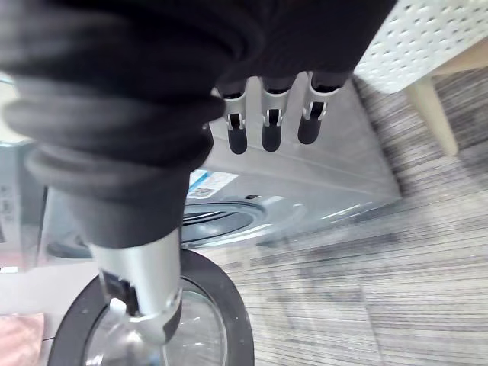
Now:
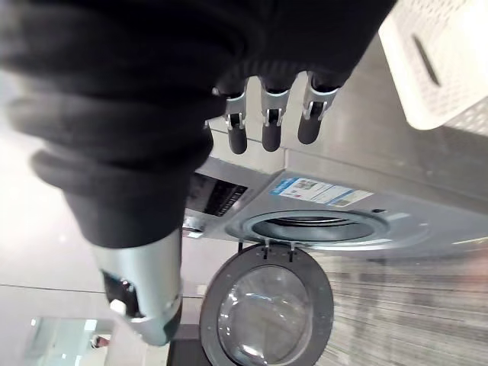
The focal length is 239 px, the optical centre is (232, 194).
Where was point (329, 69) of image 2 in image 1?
on the gripper
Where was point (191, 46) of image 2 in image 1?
on the gripper
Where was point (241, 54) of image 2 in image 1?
on the gripper
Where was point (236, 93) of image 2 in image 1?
on the gripper
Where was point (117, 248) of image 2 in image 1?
on the gripper
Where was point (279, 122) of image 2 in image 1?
on the gripper
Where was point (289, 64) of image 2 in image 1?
on the gripper
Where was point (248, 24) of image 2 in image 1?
on the gripper
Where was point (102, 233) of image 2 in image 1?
on the gripper
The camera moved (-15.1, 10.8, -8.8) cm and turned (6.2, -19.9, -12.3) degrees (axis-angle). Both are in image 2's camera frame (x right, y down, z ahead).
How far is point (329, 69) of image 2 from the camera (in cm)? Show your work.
In image 1: it moves with the camera, so can't triangulate
Estimated depth ≈ 7.8 cm
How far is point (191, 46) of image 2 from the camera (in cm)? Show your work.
In image 1: it moves with the camera, so can't triangulate
Estimated depth ≈ 5.0 cm
